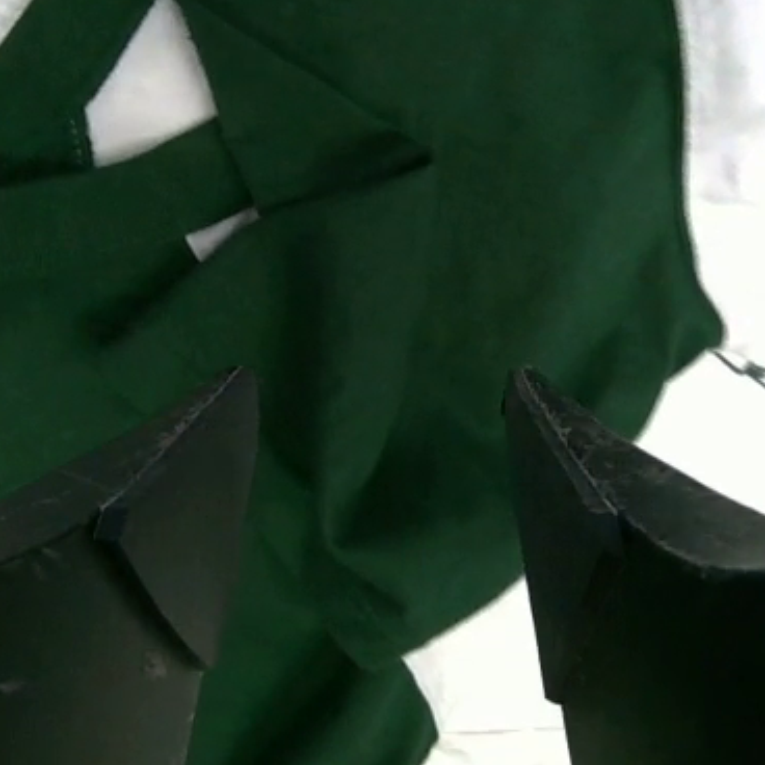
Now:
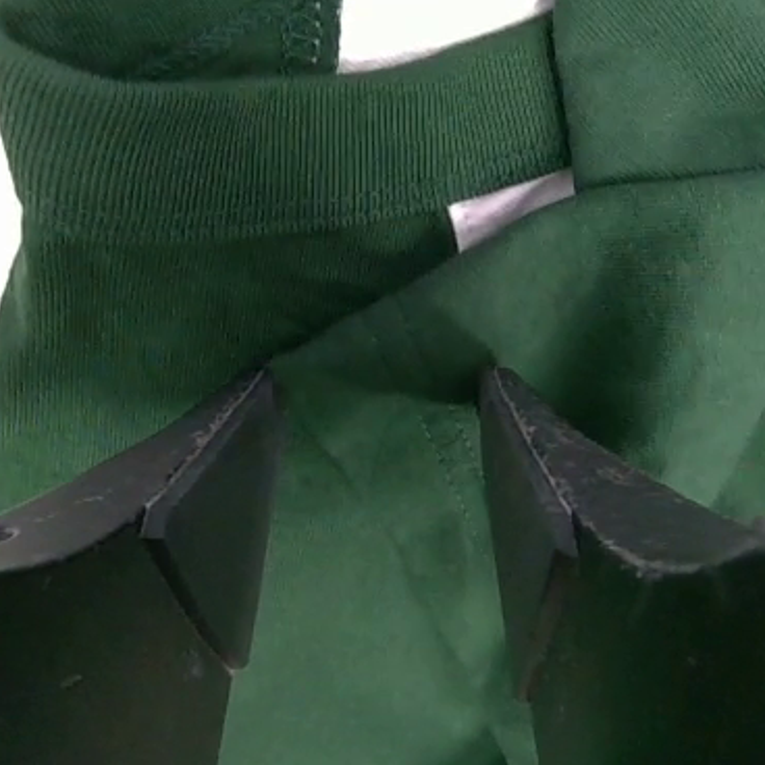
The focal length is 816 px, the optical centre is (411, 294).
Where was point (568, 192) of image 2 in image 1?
[255, 217]
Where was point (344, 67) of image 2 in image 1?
[98, 163]
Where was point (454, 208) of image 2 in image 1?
[188, 238]
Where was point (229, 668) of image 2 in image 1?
on the gripper
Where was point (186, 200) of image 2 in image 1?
[12, 255]
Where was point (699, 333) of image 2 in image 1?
[343, 291]
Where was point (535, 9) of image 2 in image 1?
[206, 116]
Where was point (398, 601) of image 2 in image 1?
hidden
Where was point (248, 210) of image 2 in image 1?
[54, 256]
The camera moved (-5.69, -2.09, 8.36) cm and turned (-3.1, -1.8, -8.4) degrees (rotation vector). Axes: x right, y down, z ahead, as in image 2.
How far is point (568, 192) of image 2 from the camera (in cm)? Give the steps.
Same point in image 1: (255, 217)
Lens distortion: small
With the camera's turn undone = (255, 217) rotated by (3.1, 1.8, 8.4) degrees = (296, 153)
Disparity in x = 296 − 568 = -272 px
Pixels from centre = 296 − 411 = -115 px
Depth = (focal length × move right − pixels from centre × move ahead) / disparity = (816 × (-5.69) − (-115) × 8.36) / (-272) = (-4643.04 − (-961.4)) / (-272) = -3681.64 / (-272) = 13.5 cm
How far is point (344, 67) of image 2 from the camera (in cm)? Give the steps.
Same point in image 1: (98, 163)
Lens distortion: small
With the camera's turn undone = (98, 163) rotated by (3.1, 1.8, 8.4) degrees = (149, 76)
Disparity in x = 149 − 344 = -195 px
Pixels from centre = 149 − 411 = -262 px
Depth = (focal length × move right − pixels from centre × move ahead) / disparity = (816 × (-5.69) − (-262) × 8.36) / (-195) = (-4643.04 − (-2190.32)) / (-195) = -2452.72 / (-195) = 12.6 cm
